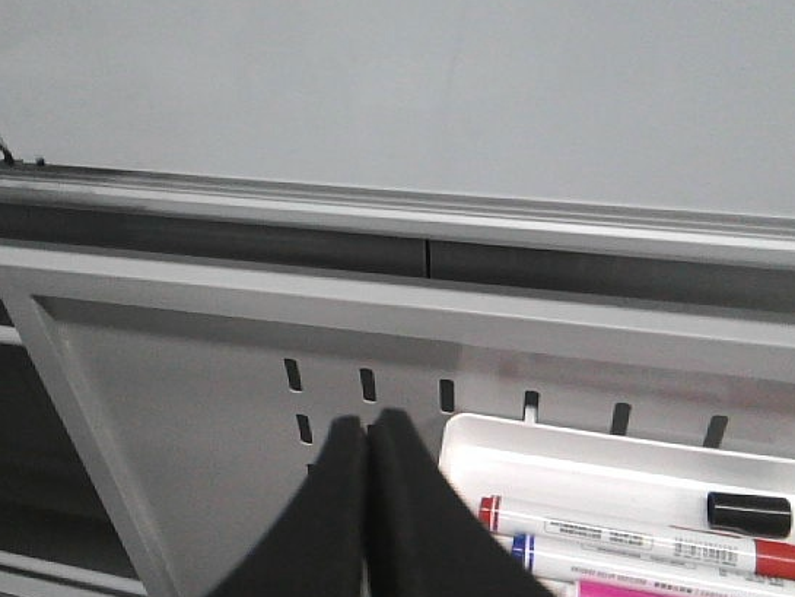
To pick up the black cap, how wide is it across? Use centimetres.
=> 1.7 cm
